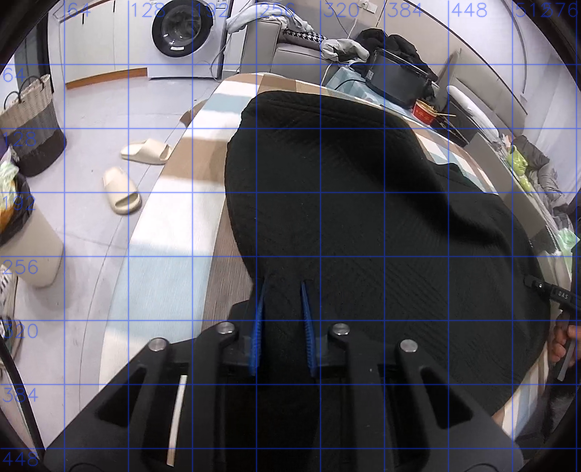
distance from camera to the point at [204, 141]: 23.5 cm
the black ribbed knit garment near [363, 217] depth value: 19.1 cm
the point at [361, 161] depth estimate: 21.6 cm
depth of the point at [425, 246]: 19.1 cm
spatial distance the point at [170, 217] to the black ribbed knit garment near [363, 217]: 16.6 cm
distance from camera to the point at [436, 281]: 17.1 cm
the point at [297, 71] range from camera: 123.6 cm
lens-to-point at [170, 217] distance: 17.0 cm
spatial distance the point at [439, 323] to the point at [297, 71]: 159.1 cm
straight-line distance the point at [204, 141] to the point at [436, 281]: 28.8 cm
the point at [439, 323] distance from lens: 14.8 cm
